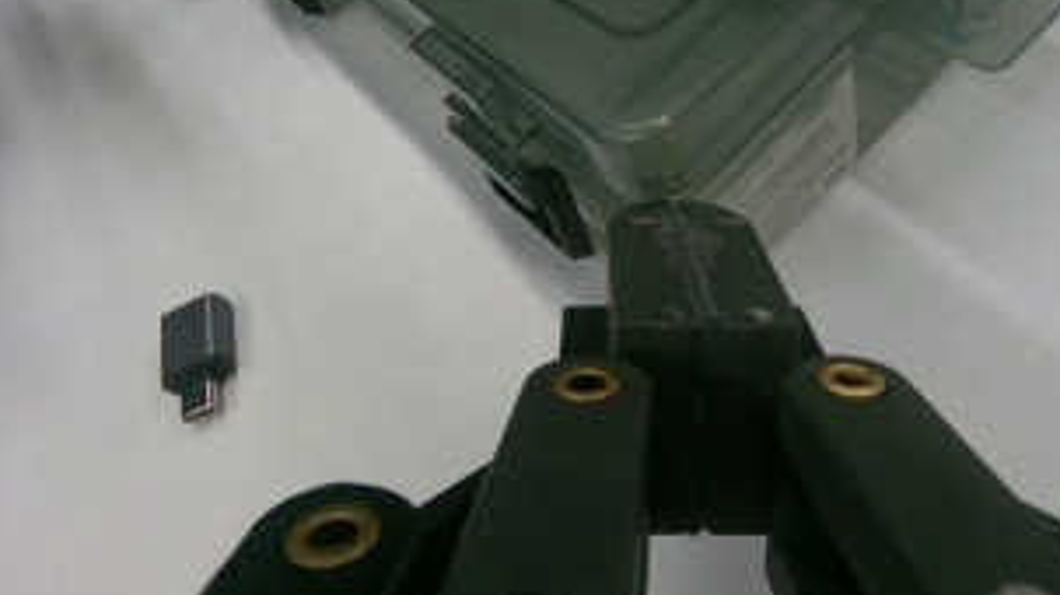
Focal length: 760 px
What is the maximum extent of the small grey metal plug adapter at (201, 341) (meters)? 0.025 m
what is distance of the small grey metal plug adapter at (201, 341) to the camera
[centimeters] 15.8 cm
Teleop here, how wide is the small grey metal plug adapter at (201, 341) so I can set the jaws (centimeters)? 1.6 cm
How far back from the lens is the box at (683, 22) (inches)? 4.1 in
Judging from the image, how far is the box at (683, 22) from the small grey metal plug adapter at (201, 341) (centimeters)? 12.0 cm
